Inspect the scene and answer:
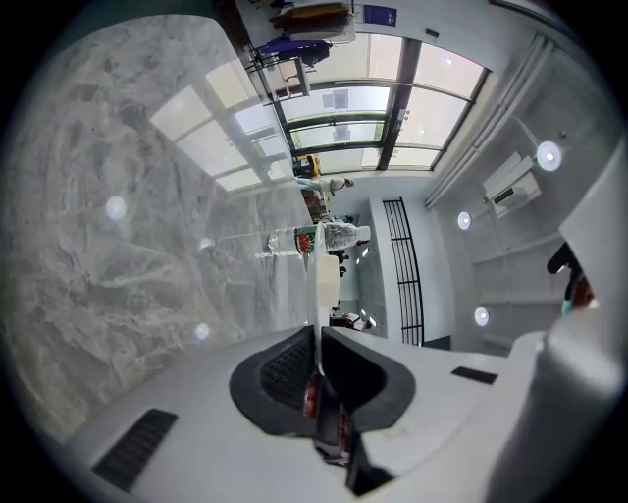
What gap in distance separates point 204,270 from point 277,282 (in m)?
0.24

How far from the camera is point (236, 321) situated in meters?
0.21

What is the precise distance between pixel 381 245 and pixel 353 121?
4.03 metres

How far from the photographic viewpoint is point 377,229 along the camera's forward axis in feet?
17.45

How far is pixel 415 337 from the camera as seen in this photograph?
434.3cm

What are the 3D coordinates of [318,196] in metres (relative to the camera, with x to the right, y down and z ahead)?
(0.061, -1.678, 4.414)

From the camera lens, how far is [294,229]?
35.5 centimetres

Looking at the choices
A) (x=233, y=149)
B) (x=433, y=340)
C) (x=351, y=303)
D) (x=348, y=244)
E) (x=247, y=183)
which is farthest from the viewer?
(x=351, y=303)

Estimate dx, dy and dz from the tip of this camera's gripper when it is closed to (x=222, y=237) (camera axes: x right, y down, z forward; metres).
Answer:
(-0.151, -0.075, 0.093)

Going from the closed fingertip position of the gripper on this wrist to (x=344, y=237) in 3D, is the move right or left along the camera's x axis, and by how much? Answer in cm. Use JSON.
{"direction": "right", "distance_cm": 5.9}

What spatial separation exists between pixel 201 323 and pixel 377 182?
558.2 cm

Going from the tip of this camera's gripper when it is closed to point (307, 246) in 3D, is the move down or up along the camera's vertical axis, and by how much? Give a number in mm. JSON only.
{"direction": "up", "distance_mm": 65}

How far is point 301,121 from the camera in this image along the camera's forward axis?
110.82 inches

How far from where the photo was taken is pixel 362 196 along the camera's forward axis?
542.9 centimetres

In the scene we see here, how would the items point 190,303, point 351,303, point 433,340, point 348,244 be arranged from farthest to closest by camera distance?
point 351,303, point 433,340, point 348,244, point 190,303

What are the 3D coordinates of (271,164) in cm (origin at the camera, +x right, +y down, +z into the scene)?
(-13.8, -26.6, 40.6)

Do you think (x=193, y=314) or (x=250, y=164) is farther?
(x=250, y=164)

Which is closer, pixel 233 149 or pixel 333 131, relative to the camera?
pixel 233 149

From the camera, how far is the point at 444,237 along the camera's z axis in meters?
4.80

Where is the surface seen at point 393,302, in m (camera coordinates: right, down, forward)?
(2.725, 1.792, 4.714)

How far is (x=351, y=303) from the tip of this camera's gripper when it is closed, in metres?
7.20

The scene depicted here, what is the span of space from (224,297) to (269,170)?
1.184ft

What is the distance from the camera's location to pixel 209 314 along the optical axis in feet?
0.53

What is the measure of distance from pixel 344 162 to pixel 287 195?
464.6 cm

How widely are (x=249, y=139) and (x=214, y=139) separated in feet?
0.43

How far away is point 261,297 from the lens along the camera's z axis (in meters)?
0.30

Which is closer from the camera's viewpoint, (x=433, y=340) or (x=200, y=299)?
(x=200, y=299)
